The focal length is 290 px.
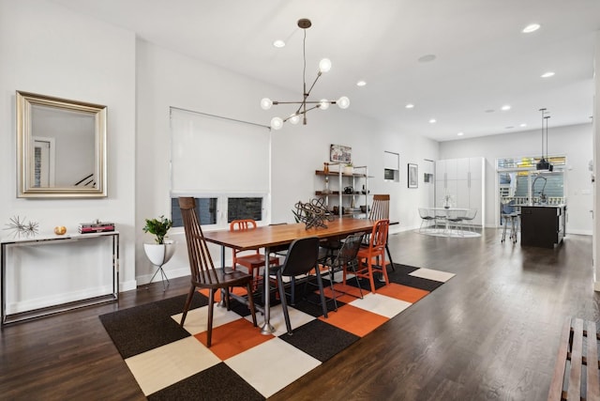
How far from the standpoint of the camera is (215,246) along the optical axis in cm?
446

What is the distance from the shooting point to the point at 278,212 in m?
5.26

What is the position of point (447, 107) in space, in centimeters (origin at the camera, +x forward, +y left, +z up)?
(659, -333, 210)

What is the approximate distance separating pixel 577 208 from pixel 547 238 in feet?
9.96

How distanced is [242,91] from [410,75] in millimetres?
2754

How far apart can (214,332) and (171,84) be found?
10.7 ft

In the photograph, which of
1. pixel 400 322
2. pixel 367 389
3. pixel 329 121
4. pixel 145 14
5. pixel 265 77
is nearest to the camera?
pixel 367 389

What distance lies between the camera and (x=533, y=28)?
3367 mm

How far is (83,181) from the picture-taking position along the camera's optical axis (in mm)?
3166

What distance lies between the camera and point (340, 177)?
6.11 metres

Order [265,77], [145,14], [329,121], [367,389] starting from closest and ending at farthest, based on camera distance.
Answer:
1. [367,389]
2. [145,14]
3. [265,77]
4. [329,121]

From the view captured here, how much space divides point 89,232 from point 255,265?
1.75 metres

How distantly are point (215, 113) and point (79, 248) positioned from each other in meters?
2.46

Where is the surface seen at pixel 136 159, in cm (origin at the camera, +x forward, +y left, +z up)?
(368, 206, 52)

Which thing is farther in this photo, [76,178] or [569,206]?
[569,206]

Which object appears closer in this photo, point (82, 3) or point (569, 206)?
point (82, 3)

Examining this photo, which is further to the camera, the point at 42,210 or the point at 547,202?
the point at 547,202

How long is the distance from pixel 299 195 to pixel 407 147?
195 inches

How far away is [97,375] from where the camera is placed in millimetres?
1892

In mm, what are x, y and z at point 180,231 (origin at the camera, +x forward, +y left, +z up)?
(4129, 1691, -438)

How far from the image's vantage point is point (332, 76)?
480 cm

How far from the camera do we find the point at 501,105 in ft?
21.0

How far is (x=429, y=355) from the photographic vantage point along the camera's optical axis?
2.12m
